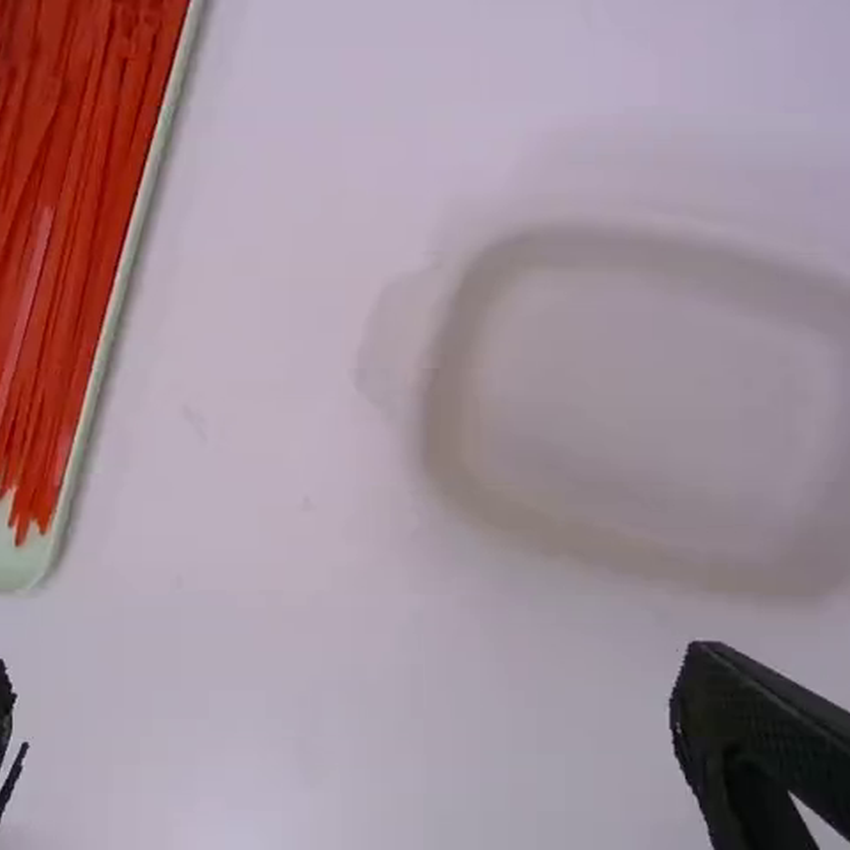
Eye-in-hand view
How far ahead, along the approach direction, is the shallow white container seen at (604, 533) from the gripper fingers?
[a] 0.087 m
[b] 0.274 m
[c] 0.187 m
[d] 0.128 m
[c]
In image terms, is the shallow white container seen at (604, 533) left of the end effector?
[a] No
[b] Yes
[a]
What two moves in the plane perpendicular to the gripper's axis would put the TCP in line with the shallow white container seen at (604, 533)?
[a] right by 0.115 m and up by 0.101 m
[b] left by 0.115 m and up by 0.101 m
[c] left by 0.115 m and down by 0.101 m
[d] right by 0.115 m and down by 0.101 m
[d]
